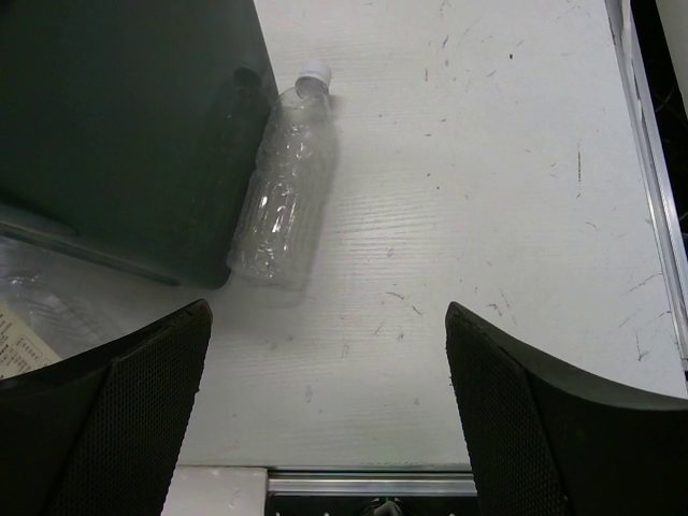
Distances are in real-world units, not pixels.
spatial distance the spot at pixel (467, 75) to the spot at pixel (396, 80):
7.0 cm
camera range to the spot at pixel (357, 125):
41.7 cm
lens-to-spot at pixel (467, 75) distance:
41.7 cm
